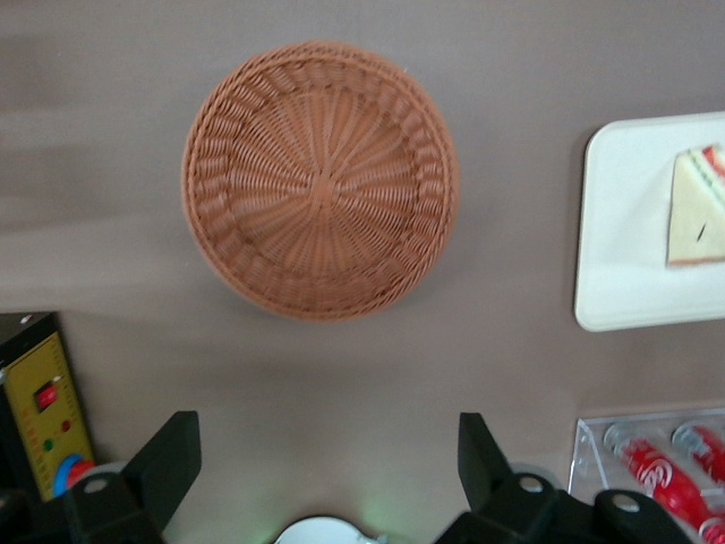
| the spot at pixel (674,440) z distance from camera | 0.65 m |
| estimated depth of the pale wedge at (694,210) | 0.52 m |
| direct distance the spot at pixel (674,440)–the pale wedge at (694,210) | 0.35 m |
